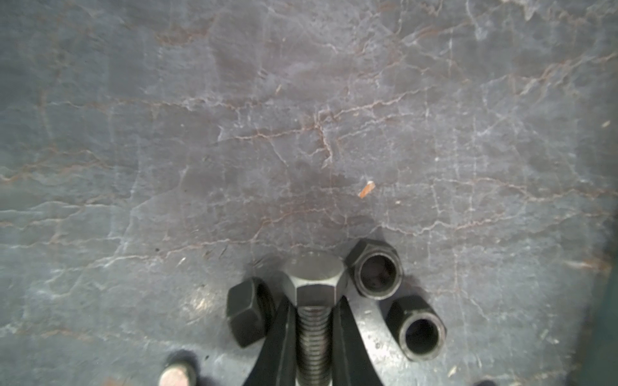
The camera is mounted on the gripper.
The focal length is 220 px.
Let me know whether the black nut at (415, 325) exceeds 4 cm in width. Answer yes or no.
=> no
